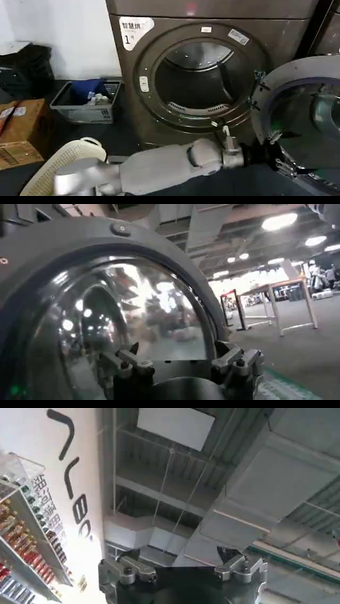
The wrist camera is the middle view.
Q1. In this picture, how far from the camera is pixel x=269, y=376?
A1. around 1.36 meters

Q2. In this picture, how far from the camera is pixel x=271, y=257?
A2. around 6.78 meters

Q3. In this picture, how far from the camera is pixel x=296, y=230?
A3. around 6.42 meters

